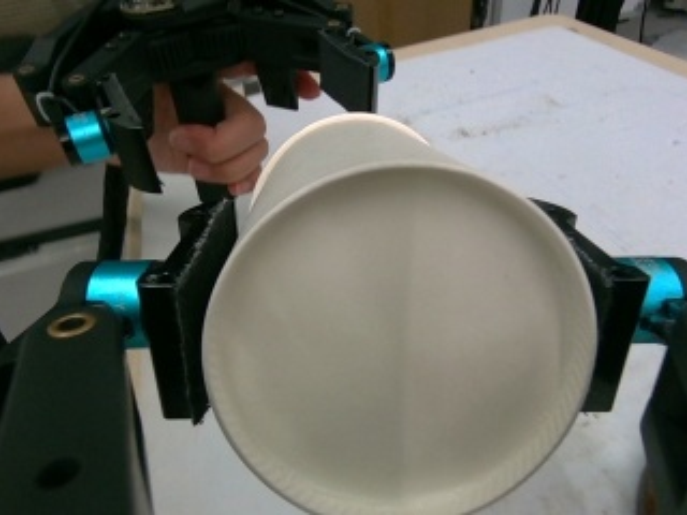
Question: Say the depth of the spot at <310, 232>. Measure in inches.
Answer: 2.7 inches

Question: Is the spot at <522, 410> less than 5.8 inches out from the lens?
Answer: yep

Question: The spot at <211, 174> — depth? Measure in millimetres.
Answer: 243 millimetres

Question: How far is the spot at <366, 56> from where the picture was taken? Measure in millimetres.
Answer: 164 millimetres

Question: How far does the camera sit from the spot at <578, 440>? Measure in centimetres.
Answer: 20.5 centimetres

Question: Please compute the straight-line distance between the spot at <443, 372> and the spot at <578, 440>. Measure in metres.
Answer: 0.167 metres

